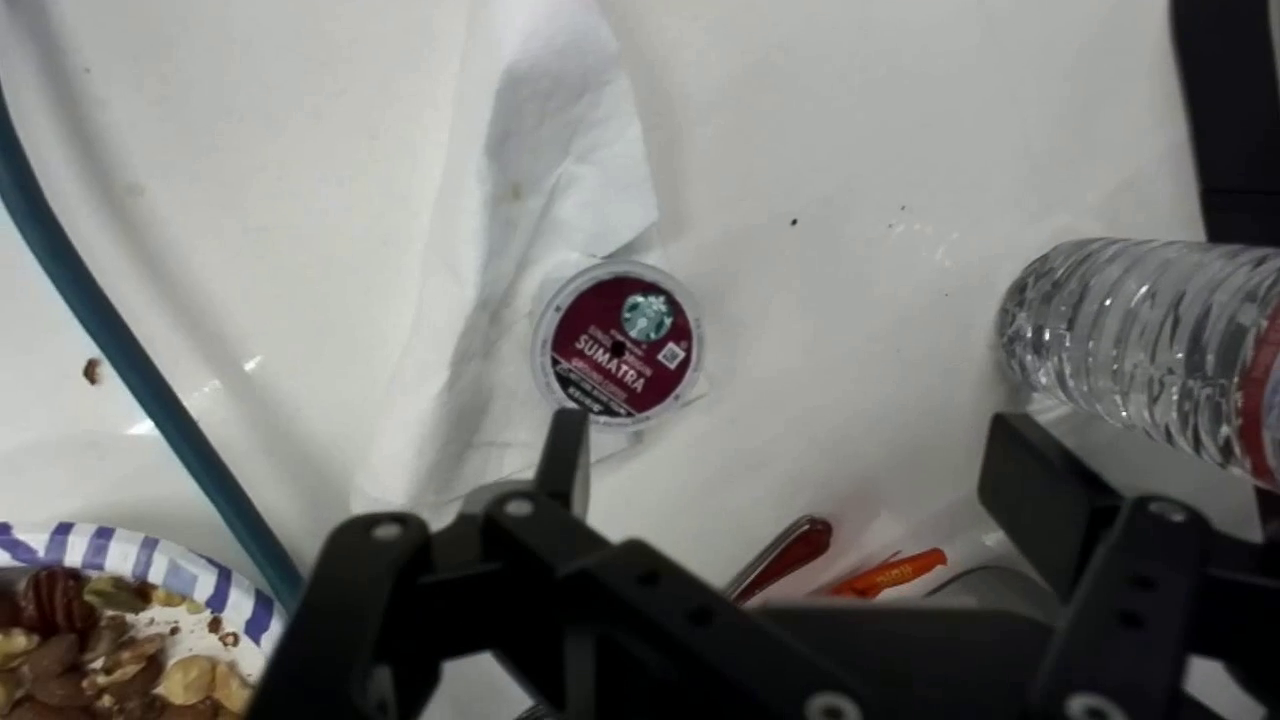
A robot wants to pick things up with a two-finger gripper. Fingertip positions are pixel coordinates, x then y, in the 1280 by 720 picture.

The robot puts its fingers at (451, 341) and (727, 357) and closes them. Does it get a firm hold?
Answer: Yes

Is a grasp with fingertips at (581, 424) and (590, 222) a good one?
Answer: Yes

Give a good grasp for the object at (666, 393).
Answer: [[512, 400], [688, 252]]

